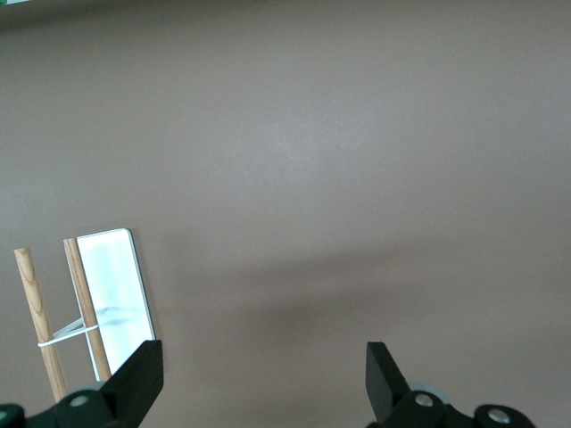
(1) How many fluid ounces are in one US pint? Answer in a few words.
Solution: 16 fluid ounces
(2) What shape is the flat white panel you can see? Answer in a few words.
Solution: Rectangular with rounded corners
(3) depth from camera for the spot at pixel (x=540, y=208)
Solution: 49.3 cm.
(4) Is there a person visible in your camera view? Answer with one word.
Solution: No
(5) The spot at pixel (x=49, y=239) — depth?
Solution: 54.2 cm.
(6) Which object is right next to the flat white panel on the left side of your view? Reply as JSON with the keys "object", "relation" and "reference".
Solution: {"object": "wooden rods", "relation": "next to", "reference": "white panel"}
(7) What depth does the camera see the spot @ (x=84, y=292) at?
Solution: 44.1 cm.
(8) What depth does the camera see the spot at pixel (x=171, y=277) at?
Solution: 53.5 cm.
